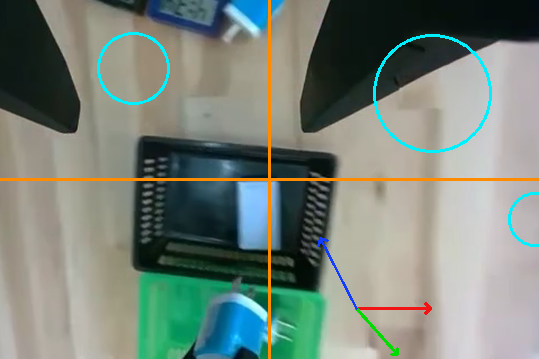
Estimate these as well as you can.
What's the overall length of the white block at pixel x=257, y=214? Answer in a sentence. Measured end to end, the white block at pixel x=257, y=214 is approximately 63 mm.
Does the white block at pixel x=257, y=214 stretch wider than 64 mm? no
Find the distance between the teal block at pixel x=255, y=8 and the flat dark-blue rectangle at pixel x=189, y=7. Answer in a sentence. The flat dark-blue rectangle at pixel x=189, y=7 lies at a distance from the teal block at pixel x=255, y=8 of about 60 mm.
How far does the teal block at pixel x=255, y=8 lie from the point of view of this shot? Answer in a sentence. Along the camera's viewing axis, the teal block at pixel x=255, y=8 is 281 mm out.
